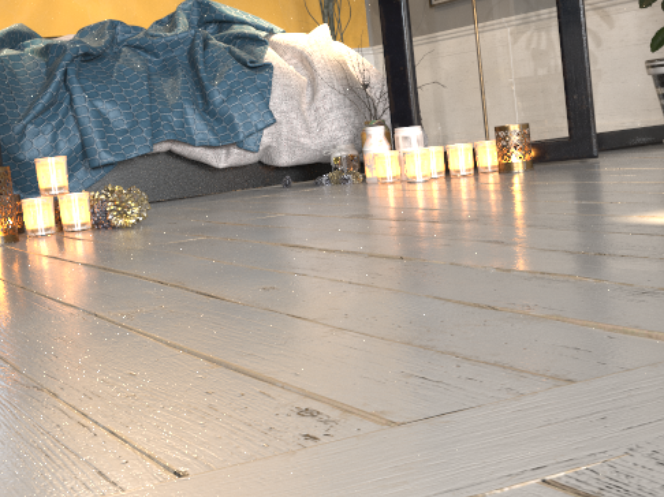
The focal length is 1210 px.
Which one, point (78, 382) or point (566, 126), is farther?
point (566, 126)

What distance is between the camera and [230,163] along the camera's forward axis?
160 inches

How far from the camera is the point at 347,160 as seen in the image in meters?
4.01

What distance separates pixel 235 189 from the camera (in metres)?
4.19

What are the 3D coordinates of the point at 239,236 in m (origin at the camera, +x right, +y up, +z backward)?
(-0.19, 0.02, -2.43)

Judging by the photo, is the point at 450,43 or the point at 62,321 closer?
the point at 62,321

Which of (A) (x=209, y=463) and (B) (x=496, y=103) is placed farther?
(B) (x=496, y=103)

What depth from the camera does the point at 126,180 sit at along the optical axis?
4014 millimetres

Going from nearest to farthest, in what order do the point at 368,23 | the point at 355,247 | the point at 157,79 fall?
the point at 355,247
the point at 157,79
the point at 368,23

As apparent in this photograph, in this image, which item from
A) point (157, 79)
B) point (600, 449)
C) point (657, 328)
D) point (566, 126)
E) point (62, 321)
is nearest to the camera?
point (600, 449)

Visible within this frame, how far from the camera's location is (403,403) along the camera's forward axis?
91cm

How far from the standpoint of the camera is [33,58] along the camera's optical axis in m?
3.93

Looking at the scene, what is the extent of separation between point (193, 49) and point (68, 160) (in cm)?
62

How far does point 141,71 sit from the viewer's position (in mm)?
4001

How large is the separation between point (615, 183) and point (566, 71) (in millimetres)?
1002

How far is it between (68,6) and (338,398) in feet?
17.9

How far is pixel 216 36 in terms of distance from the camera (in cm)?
443

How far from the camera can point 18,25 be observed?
425 cm

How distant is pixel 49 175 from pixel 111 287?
1.27m

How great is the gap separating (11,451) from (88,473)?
110mm

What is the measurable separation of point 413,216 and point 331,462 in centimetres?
173

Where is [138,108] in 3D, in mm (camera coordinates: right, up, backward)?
(-629, 456, -3909)

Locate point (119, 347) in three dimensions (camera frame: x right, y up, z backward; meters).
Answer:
(-0.23, -0.11, -1.30)
